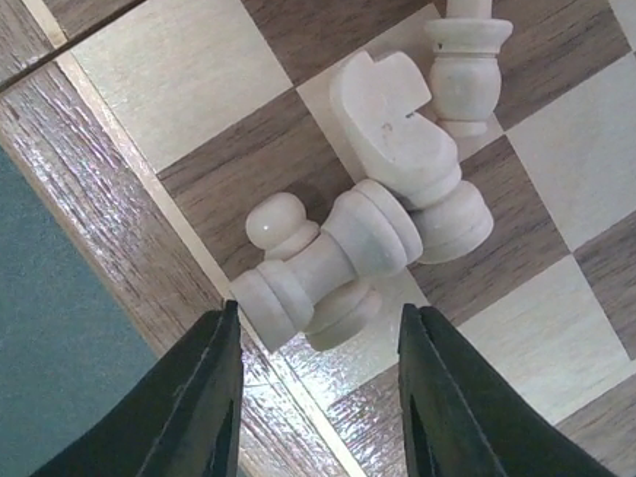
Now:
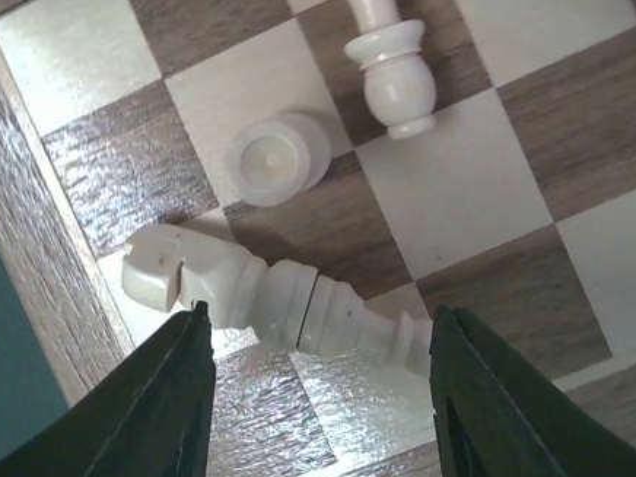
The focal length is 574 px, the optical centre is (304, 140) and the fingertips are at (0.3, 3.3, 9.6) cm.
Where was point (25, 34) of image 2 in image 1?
[119, 56]
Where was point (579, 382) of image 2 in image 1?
out of view
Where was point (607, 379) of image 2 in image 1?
out of view
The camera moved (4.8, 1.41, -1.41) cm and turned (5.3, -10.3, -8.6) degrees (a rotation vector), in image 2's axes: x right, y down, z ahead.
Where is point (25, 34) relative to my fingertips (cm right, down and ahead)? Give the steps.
Match in image 1: (119, 56)
Lens distortion: small
With the camera's turn undone = (119, 56) rotated by (-5.3, 10.3, 8.6) degrees = (239, 94)
Shift in x = 239 - 25 = 214 px
Pixels from centre = 239 - 304 = -65 px
Depth = (focal length * move right - pixels from centre * move ahead) / shift = (574 * 4.8 - (-65) * (-1.41)) / 214 = (2755.2 - 91.65) / 214 = 2663.55 / 214 = 12.4 cm
Right of the camera = (x - centre x) * depth / focal length = (25 - 304) * 12.4 / 574 = -6.0 cm
Down from the camera = (y - centre y) * depth / focal length = (34 - 140) * 12.4 / 574 = -2.3 cm
From the fingertips = (right, down, depth) - fingertips = (-6.0, -2.3, 12.4) - (0.3, 3.3, 9.6) = (-6.3, -5.6, 2.8) cm
Between the fingers? no
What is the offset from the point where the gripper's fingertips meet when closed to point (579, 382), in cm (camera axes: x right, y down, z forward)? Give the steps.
Match in image 1: out of view, so can't triangulate
Estimated depth: about 11.5 cm
Right of the camera = (x - centre x) * depth / focal length = (579 - 304) * 11.5 / 574 = 5.5 cm
Down from the camera = (y - centre y) * depth / focal length = (382 - 140) * 11.5 / 574 = 4.8 cm
From the fingertips = (right, down, depth) - fingertips = (5.5, 4.8, 11.5) - (0.3, 3.3, 9.6) = (5.2, 1.5, 1.9) cm
Between the fingers? no
